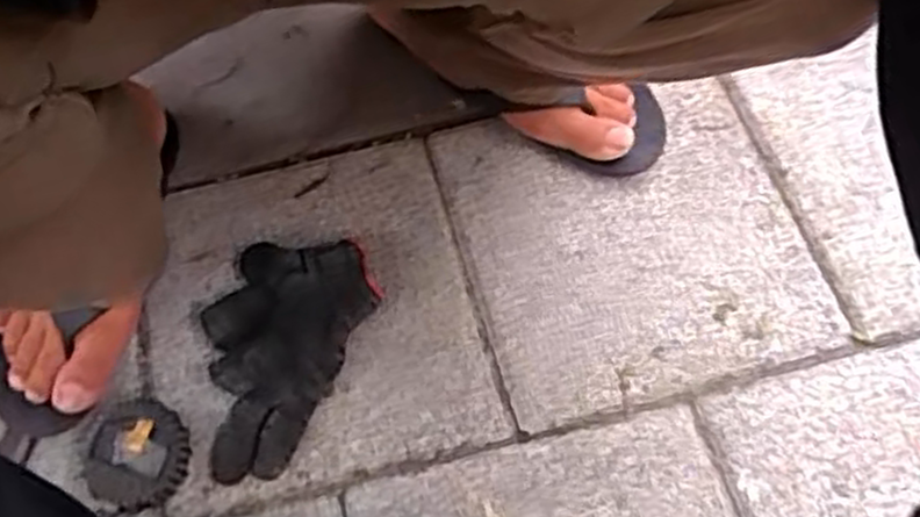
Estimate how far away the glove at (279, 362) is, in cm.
63.5
